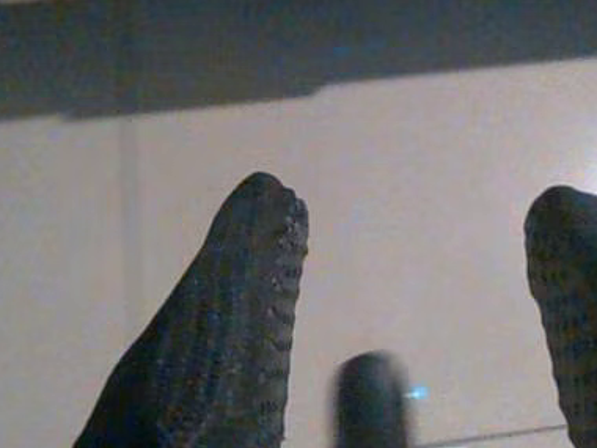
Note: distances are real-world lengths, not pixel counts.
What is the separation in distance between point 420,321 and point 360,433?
0.392ft

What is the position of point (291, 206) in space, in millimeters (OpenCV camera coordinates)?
(-1, -3, 92)

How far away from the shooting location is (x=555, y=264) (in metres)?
0.085

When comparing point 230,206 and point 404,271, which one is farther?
point 404,271

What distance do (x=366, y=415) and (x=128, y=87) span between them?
0.408m

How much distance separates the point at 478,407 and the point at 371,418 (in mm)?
110

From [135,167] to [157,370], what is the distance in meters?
0.626

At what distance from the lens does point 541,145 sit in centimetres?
63.5

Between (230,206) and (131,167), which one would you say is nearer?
(230,206)

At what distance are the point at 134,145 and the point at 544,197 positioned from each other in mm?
621

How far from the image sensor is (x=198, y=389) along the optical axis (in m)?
0.064

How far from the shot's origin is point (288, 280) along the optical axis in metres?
0.087

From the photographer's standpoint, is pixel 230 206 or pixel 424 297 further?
pixel 424 297

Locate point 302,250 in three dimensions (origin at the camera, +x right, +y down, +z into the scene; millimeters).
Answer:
(1, 4, 102)

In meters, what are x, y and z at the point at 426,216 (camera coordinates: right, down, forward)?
(0.129, -0.008, 0.632)

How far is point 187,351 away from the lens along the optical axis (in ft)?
0.219

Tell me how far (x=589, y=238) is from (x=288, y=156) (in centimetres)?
58.4

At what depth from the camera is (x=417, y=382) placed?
0.609 meters

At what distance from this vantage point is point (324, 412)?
2.018 ft

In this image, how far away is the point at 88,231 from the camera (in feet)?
2.180

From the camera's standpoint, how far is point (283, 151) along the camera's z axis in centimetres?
65.5
